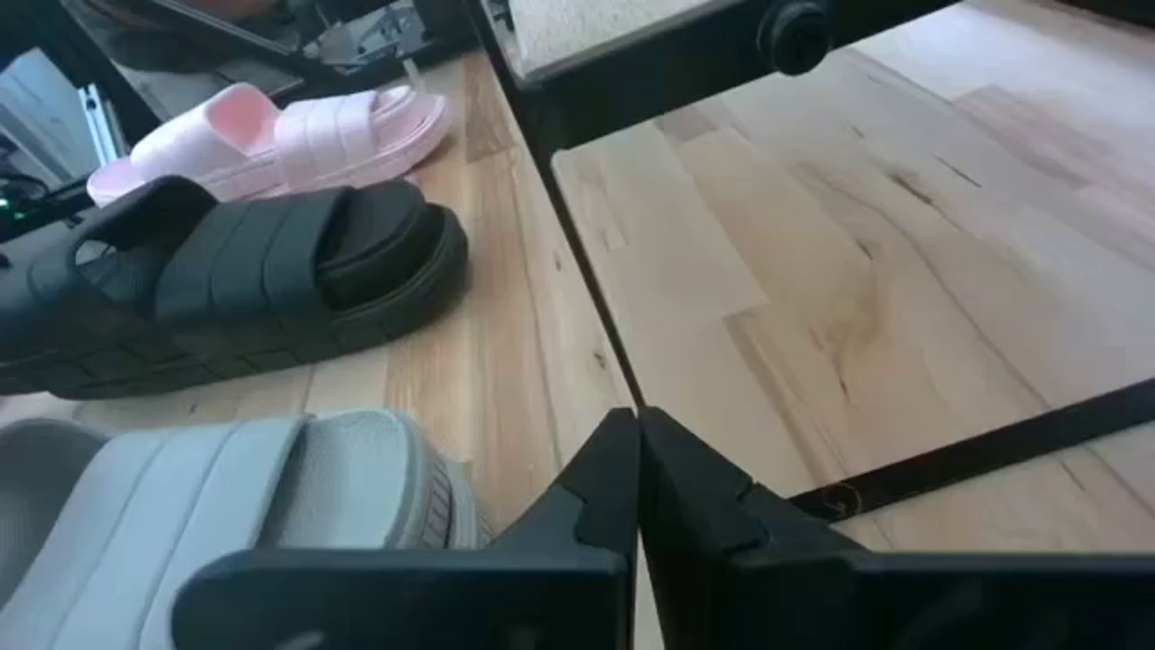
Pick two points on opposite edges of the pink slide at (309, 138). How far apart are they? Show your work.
Actual size ≈ 21.9 cm
Endpoints: (138, 145), (446, 133)
Apparent size = √((446 - 138)² + (145 - 133)²) = 308 px
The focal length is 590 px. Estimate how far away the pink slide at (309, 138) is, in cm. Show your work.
Distance = focal length × actual size / apparent size = 590 × 21.9 / 308 = 42.0 cm
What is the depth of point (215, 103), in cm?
41.1
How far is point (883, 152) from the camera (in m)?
0.283
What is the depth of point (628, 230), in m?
0.304
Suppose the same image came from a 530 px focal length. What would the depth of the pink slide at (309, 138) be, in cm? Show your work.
Distance = focal length × actual size / apparent size = 530 × 21.9 / 308 = 37.7 cm
